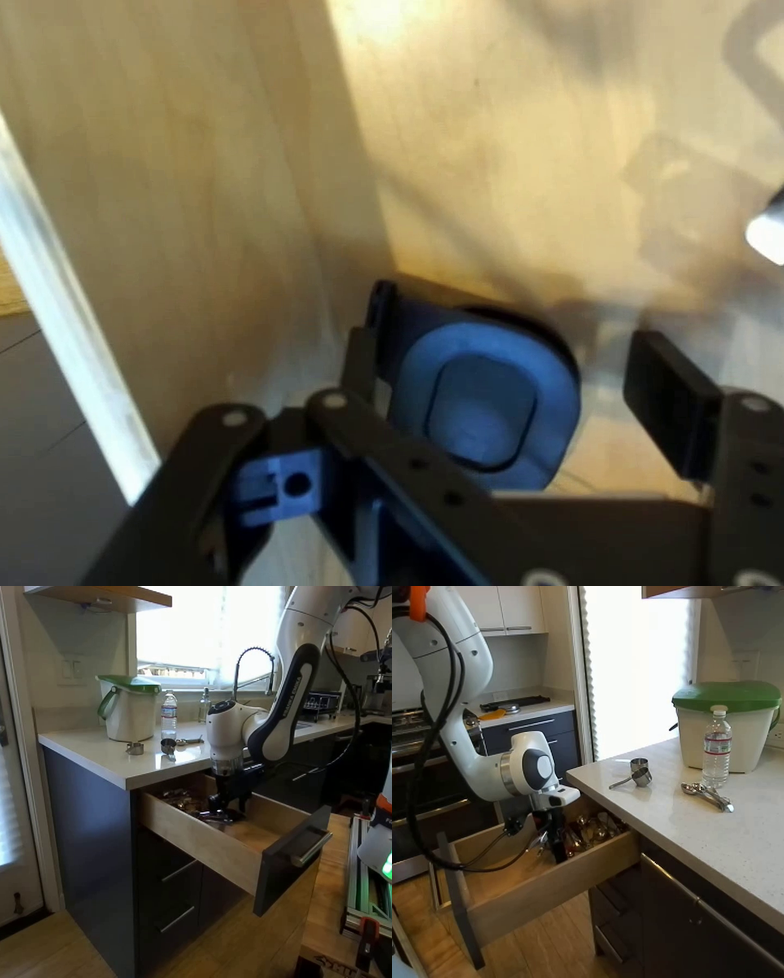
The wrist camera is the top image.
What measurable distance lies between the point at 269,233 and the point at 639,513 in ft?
0.368

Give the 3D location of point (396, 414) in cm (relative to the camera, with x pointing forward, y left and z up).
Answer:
(16.4, -0.1, -3.3)

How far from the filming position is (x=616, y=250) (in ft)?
0.529

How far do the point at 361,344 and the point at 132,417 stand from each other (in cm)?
5.5

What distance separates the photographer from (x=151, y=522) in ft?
0.283

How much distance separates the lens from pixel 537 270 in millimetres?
169

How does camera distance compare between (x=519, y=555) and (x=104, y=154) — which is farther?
(x=104, y=154)

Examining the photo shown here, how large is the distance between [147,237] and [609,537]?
98mm

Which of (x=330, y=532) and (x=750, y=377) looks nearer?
(x=330, y=532)

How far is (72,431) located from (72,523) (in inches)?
8.54

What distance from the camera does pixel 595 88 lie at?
14.6 cm

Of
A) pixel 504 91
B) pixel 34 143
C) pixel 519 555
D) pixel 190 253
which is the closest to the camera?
pixel 519 555

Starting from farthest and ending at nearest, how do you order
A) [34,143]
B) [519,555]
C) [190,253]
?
1. [190,253]
2. [34,143]
3. [519,555]

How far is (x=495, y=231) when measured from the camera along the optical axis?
0.168 meters

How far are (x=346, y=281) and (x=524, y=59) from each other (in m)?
0.082

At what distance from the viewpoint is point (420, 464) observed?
3.67 inches

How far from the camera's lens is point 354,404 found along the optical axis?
11.9 cm

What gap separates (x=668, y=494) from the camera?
0.613 feet

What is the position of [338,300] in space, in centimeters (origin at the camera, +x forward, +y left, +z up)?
(19.1, 1.7, -0.2)

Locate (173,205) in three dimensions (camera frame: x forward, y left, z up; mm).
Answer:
(128, 46, 19)

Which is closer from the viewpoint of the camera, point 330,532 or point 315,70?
point 330,532

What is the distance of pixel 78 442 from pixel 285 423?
632 millimetres

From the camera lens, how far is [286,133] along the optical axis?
17.2cm
